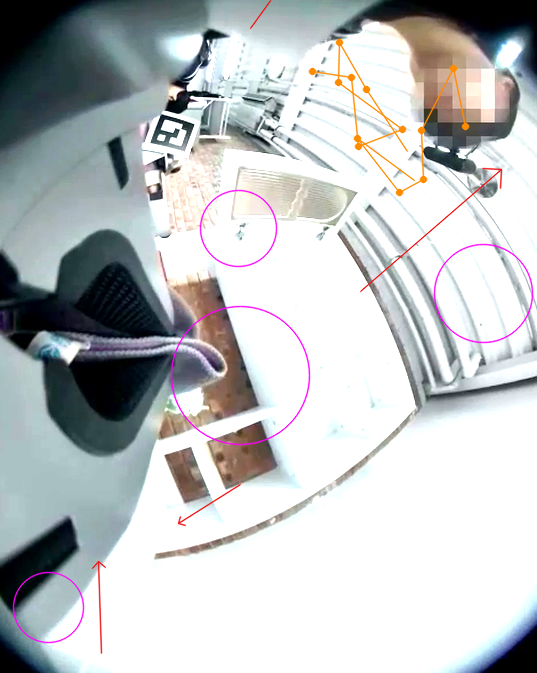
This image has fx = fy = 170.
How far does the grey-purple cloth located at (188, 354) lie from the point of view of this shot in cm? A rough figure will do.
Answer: approximately 11 centimeters
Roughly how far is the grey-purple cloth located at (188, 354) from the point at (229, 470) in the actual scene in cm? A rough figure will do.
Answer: approximately 76 centimeters
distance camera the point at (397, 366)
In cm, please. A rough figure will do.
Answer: approximately 72 centimeters
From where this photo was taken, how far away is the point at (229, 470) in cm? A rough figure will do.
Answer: approximately 60 centimeters
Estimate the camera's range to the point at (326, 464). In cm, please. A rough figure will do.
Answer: approximately 51 centimeters
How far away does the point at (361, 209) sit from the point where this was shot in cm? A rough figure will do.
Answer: approximately 122 centimeters
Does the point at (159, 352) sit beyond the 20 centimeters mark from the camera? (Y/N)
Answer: N
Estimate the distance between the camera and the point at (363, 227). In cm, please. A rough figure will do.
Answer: approximately 130 centimeters
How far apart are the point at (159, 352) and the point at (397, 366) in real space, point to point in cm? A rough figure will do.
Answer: approximately 94 centimeters
